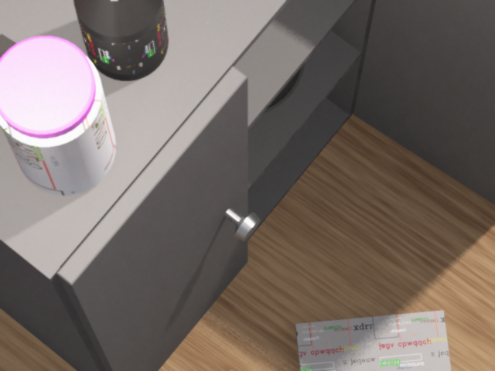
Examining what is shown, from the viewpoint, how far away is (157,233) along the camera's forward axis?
4.473 ft

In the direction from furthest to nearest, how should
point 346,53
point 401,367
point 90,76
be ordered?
point 401,367 > point 346,53 > point 90,76

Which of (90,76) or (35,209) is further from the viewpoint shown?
(35,209)

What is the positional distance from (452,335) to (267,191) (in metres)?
0.251

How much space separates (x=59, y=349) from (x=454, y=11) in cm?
55.3

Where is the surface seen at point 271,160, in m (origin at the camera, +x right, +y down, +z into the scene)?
(0.023, -0.024, 1.678)

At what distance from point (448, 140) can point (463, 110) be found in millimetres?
106

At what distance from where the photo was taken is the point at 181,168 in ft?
4.206

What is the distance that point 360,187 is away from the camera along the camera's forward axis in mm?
1894

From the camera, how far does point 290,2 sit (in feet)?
4.924

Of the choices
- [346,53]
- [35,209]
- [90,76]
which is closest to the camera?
[90,76]

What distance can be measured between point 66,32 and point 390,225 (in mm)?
690

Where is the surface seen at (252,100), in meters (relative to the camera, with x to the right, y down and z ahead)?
(0.004, -0.073, 1.478)

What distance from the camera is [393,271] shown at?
187.0 centimetres

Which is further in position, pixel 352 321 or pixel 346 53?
pixel 352 321

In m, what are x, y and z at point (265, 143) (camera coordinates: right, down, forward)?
(0.018, -0.041, 1.682)

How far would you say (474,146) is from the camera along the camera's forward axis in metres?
1.759

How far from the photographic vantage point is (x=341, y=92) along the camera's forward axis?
1.855m

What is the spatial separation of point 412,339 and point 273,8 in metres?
0.644

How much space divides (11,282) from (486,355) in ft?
1.946

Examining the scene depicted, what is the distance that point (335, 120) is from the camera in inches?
74.91

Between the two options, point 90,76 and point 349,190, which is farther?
point 349,190

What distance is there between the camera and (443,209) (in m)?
1.888
